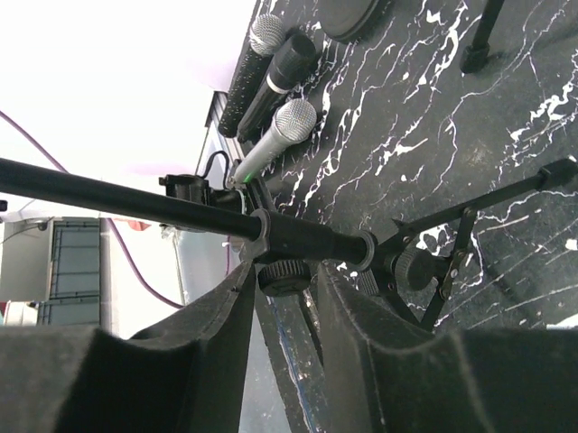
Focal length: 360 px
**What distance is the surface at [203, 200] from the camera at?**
54.5cm

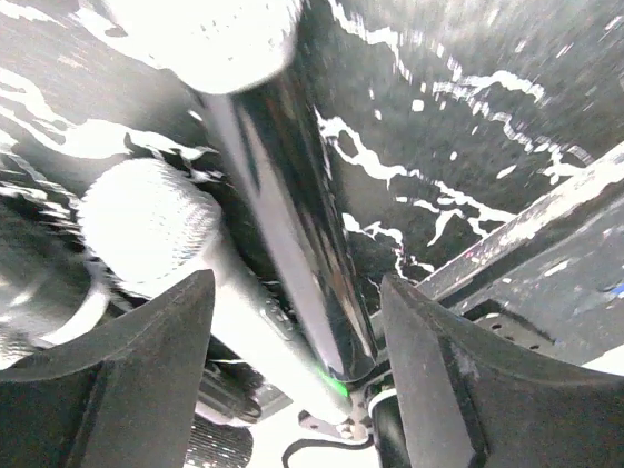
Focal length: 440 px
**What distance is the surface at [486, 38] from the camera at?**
15.0cm

